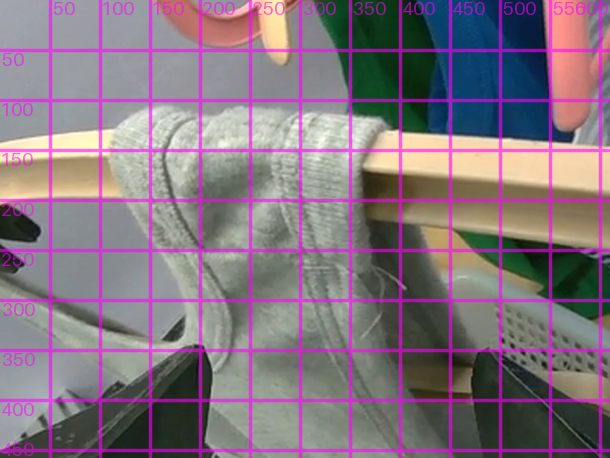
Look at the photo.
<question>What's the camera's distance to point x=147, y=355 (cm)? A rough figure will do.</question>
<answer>21 centimetres.</answer>
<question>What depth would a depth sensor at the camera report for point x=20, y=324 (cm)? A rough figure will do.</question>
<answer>77 centimetres.</answer>
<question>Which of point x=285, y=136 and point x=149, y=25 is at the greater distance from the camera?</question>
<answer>Point x=149, y=25.</answer>
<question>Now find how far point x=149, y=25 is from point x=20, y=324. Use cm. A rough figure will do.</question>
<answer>38 centimetres.</answer>
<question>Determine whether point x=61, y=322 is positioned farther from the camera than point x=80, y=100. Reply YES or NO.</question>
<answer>NO.</answer>
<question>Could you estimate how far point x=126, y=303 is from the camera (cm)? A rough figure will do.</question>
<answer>83 centimetres.</answer>
